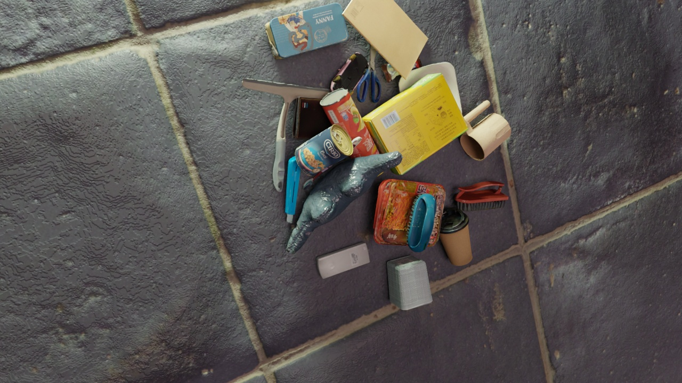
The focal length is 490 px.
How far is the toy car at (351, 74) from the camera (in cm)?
113.8
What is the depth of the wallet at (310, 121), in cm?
111.4
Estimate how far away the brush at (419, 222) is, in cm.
115.9
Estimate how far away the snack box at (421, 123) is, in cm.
116.2
